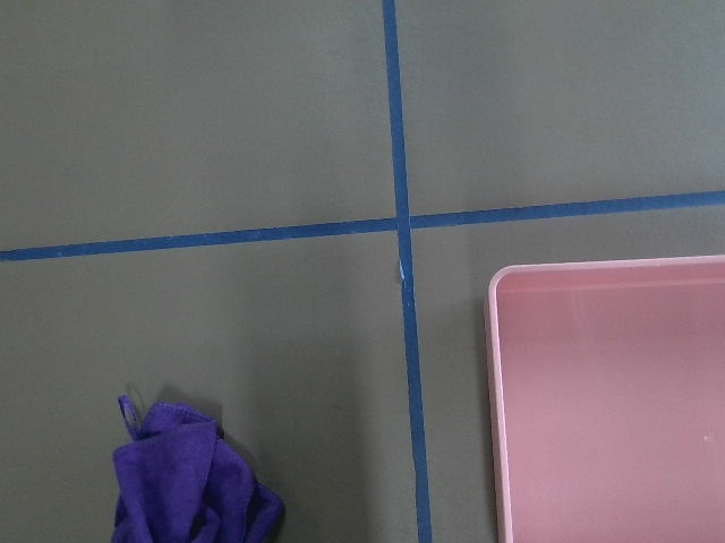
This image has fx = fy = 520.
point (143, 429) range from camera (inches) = 15.9
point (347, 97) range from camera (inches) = 16.9
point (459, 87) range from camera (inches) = 16.5
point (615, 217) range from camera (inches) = 15.7
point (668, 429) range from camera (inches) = 14.9
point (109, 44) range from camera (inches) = 17.9
